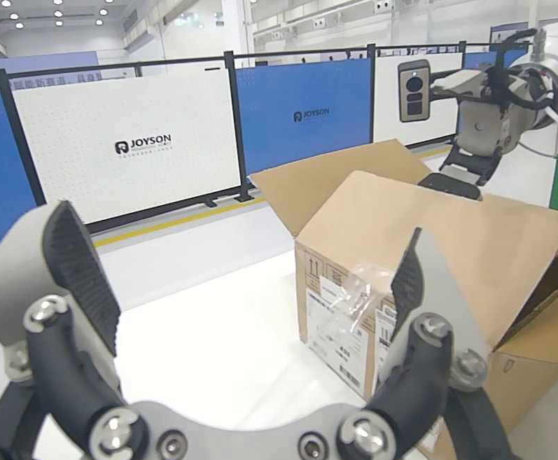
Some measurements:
Which has the larger depth value, the spot at 414,169 or the printed label at 337,325? The spot at 414,169
Which has the larger depth value, the spot at 137,124 or the spot at 349,257? The spot at 137,124
Which has the larger depth value, the spot at 274,121 or the spot at 425,208? The spot at 274,121
Which has the larger depth value, the spot at 166,397 or the spot at 19,99? The spot at 19,99
Work out how far the printed label at 337,325 is from the spot at 166,397. Approx. 0.226 m
